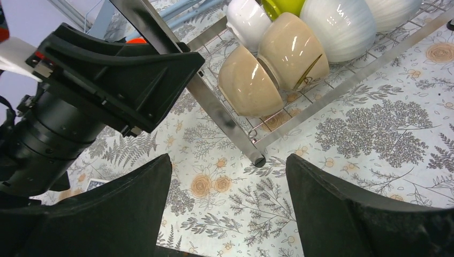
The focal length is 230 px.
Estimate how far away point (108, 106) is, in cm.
18.4
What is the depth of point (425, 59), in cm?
35.9
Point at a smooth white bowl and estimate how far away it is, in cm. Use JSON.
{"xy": [339, 20], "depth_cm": 29.2}
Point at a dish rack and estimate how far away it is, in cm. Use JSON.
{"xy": [249, 141], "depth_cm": 32.2}
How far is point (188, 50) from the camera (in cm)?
25.1
